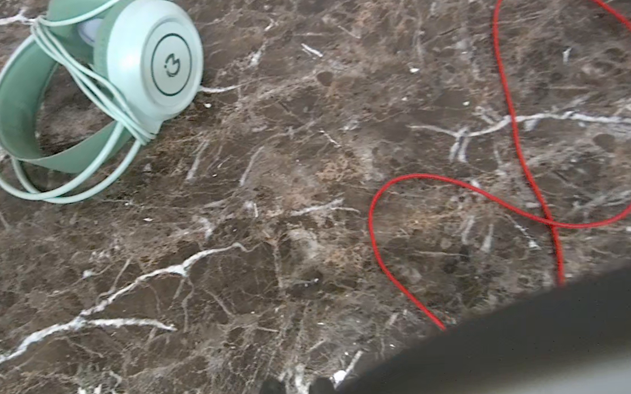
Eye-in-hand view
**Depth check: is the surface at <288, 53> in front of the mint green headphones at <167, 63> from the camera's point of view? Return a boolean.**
false

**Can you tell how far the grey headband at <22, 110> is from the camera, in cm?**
approx. 36.6 cm

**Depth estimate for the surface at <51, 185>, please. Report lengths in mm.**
approx. 369 mm

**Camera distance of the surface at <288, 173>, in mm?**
approx. 351 mm

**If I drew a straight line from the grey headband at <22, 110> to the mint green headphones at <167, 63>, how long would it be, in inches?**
approx. 6.7 in

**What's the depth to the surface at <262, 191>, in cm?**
approx. 34.8 cm

